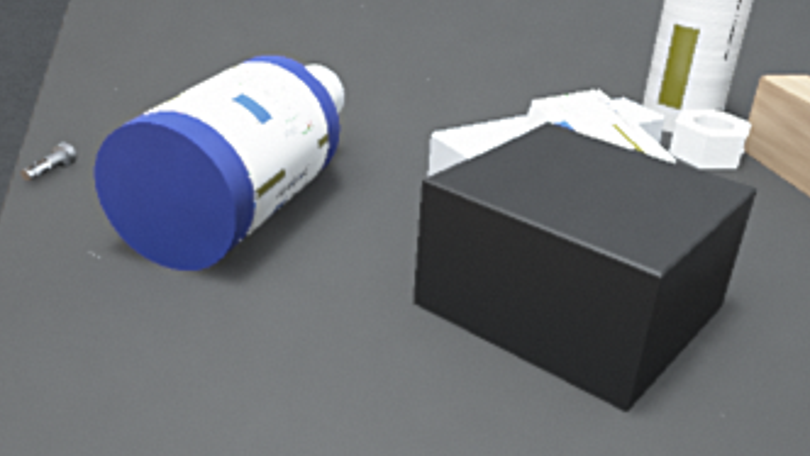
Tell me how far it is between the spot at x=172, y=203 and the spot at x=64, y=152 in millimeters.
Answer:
121 millimetres
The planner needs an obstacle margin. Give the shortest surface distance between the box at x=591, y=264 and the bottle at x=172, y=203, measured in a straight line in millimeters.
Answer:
67 millimetres
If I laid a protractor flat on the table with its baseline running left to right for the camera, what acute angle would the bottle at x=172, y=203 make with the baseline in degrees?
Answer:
70°
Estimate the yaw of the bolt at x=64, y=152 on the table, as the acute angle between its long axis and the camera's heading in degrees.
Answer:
17°
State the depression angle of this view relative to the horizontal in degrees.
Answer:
29°
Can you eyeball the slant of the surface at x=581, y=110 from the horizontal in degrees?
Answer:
17°
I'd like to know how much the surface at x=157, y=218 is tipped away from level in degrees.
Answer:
90°
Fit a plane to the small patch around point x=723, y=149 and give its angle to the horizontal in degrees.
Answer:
90°
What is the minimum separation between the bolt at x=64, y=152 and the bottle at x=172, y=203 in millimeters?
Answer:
68 millimetres
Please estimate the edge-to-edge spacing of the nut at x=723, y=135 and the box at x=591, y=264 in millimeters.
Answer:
135 millimetres
